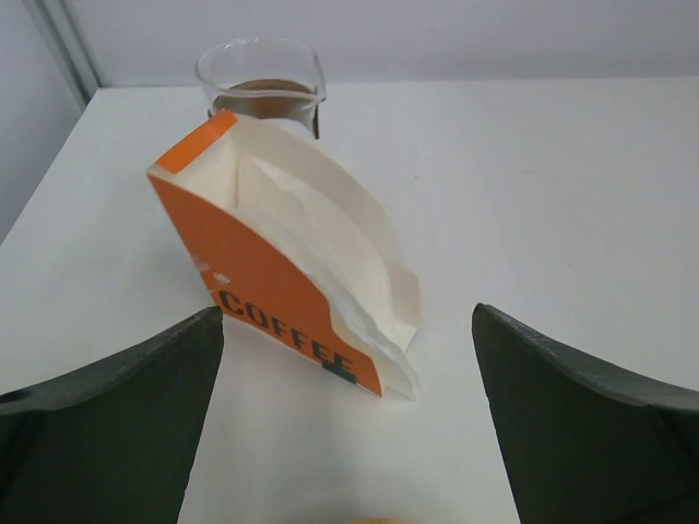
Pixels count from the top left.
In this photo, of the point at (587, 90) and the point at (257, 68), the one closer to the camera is the point at (257, 68).
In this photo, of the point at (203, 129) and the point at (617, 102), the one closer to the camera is the point at (203, 129).
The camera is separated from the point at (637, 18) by 48.8cm.
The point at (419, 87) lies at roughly 49.3cm from the camera.
